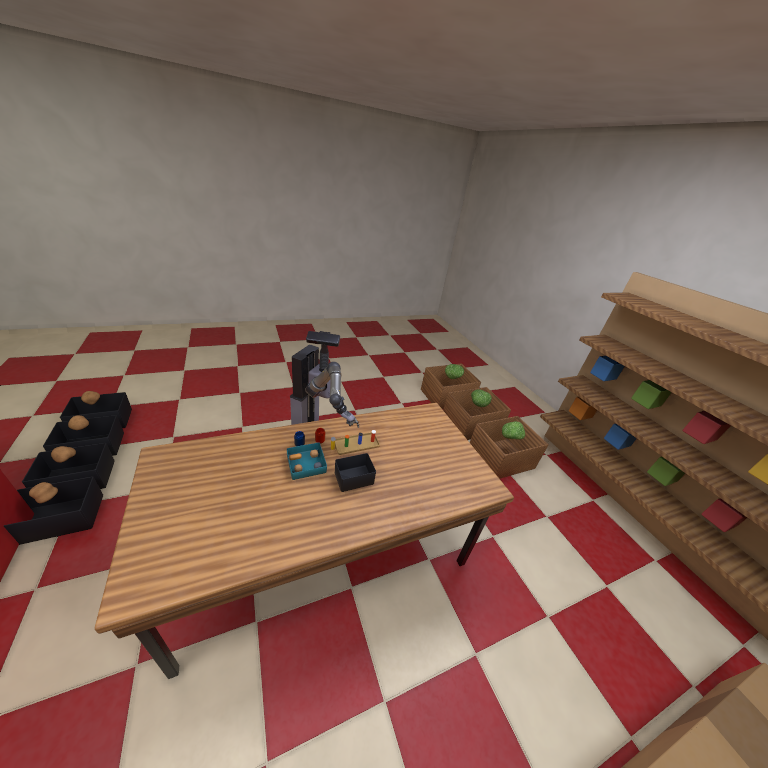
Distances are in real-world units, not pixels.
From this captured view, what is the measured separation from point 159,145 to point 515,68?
12.910 ft

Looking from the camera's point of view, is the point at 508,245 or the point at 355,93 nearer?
the point at 355,93

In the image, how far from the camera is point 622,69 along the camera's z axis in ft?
6.10

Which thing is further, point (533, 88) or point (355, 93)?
point (355, 93)

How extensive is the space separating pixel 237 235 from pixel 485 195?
12.345 ft

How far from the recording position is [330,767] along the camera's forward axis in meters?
1.53

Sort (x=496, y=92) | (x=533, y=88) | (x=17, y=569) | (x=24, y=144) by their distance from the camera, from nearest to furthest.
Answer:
(x=17, y=569) → (x=533, y=88) → (x=496, y=92) → (x=24, y=144)

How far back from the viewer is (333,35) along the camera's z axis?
2.02 metres

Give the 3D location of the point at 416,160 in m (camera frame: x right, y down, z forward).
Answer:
(0.491, -3.375, 4.914)

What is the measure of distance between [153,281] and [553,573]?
18.709 ft

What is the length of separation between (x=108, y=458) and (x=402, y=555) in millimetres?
2493

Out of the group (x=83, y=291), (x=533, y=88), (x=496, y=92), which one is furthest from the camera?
(x=83, y=291)

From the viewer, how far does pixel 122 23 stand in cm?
243.1

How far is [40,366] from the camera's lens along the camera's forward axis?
3.68 meters

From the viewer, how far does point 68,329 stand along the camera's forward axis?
4.41 meters

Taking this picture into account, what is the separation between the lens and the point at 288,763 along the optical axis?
1.52 metres

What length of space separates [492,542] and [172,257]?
515.3 centimetres

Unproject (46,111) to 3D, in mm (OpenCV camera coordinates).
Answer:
(-3479, -2809, 3354)

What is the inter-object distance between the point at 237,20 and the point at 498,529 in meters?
3.99

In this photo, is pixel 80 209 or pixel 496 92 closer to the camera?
pixel 496 92

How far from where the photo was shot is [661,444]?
248.4 centimetres

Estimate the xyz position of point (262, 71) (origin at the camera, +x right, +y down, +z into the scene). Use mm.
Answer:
(-1224, -3148, 3278)

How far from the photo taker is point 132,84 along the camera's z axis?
3.47 meters
